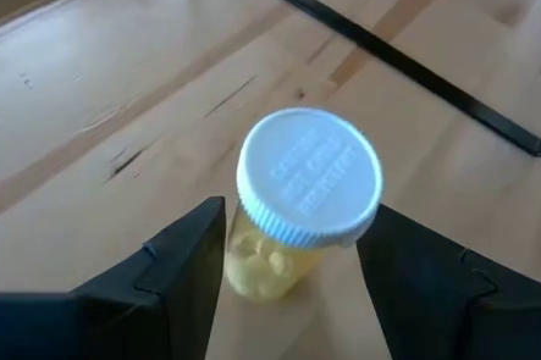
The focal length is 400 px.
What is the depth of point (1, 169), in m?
0.13
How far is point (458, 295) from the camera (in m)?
0.06
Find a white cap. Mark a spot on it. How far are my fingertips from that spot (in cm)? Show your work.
Where the fingertips would meet: at (298, 217), depth ≈ 11.0 cm
White cap: at (309, 165), depth ≈ 7.4 cm
Ahead = object depth − fingertip depth = 7.4 − 11.0 = -3.6 cm
Right of the fingertips ≈ -0.1 cm
Down from the fingertips ≈ -1.6 cm
Straight-line distance = √(ahead² + right² + down²) = √((-3.6)² + (-0.1)² + (-1.6)²) = 3.9 cm
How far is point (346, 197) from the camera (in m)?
0.07
